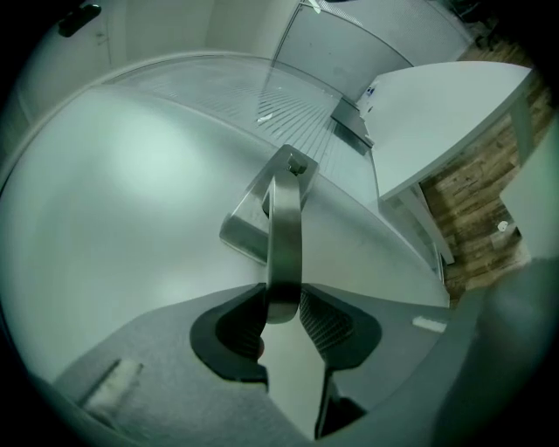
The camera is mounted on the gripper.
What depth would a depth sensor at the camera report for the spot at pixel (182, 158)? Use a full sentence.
The image puts the spot at pixel (182, 158) at a depth of 19.7 centimetres.

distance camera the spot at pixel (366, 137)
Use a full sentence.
Seen from the camera, the spot at pixel (366, 137) lies at a depth of 46.8 centimetres.

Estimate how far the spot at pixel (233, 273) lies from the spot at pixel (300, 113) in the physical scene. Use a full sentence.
The distance of the spot at pixel (300, 113) from the spot at pixel (233, 273) is about 58.7 centimetres.

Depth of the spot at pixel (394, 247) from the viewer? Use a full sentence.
From where the picture was taken, the spot at pixel (394, 247) is about 30.5 centimetres away.

